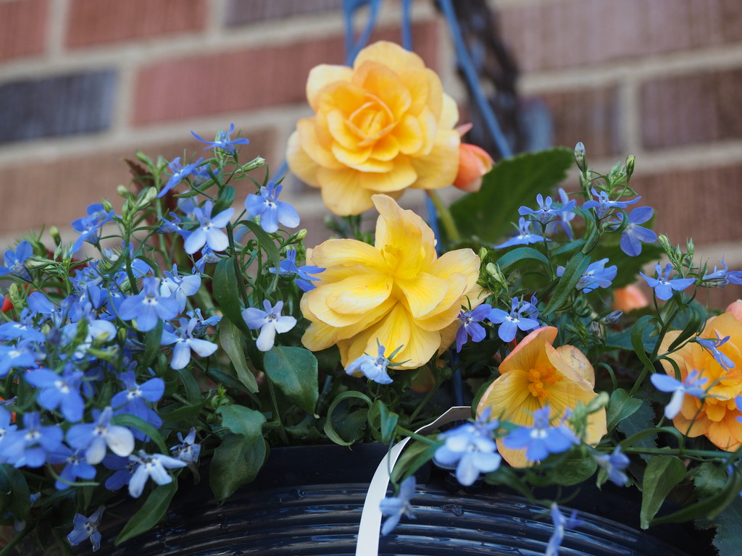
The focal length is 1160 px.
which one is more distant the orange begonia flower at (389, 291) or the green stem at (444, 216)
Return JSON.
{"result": "green stem"}
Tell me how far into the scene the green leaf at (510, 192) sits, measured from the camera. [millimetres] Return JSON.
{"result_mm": 534}
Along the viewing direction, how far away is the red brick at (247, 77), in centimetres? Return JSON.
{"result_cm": 75.1}
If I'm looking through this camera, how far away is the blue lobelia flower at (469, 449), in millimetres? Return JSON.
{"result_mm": 355}
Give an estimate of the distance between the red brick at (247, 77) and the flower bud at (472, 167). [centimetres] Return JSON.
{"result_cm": 29.2}
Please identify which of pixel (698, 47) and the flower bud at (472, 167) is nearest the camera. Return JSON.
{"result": "flower bud at (472, 167)"}
